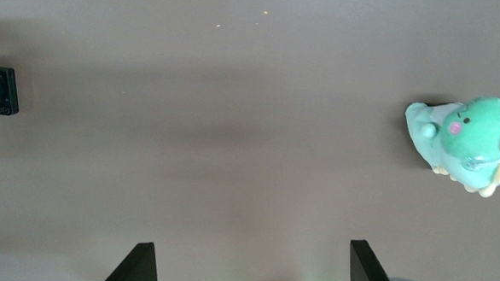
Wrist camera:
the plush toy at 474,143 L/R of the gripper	Right
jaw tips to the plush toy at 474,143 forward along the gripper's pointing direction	10 inches
